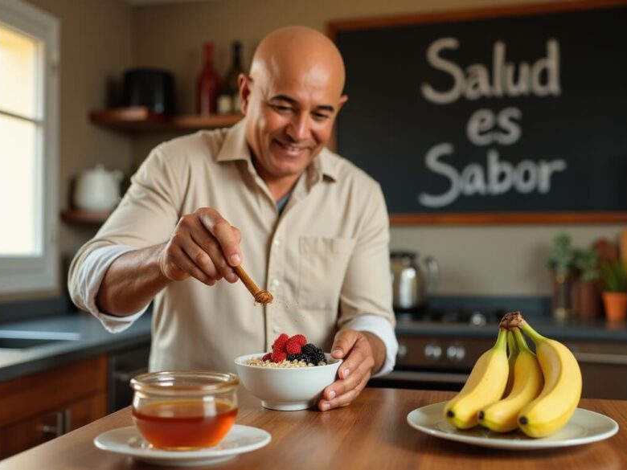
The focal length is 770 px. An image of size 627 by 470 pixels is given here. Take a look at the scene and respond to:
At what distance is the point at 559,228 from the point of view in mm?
3443

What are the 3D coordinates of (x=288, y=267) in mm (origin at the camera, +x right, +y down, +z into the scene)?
(-61, 79, 1834)

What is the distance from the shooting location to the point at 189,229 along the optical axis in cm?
120

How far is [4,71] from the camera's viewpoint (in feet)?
10.1

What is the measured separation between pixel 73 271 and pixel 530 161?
2392 mm

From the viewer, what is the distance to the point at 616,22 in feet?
11.0

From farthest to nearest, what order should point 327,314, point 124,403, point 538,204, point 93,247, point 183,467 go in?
1. point 538,204
2. point 124,403
3. point 327,314
4. point 93,247
5. point 183,467

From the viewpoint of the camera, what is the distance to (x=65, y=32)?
3403 millimetres

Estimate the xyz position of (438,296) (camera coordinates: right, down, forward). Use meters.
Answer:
(0.58, 0.29, 3.54)

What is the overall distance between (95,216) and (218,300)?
174cm

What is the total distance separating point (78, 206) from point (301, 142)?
2.02 metres

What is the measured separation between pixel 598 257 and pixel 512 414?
2.50 metres

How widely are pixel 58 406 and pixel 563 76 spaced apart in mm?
2507

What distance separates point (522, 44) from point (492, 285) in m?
1.09

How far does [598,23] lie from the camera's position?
336 cm

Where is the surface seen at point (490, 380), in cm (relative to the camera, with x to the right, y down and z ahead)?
(25, 21, 110)

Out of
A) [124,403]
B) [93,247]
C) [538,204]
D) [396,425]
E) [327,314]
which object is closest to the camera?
[396,425]

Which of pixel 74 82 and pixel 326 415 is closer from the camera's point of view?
pixel 326 415

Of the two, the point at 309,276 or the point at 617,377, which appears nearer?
the point at 309,276

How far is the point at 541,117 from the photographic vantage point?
3.44 metres

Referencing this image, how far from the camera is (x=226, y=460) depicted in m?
0.95

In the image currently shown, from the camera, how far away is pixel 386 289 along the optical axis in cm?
185

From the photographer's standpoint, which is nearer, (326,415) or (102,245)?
(326,415)
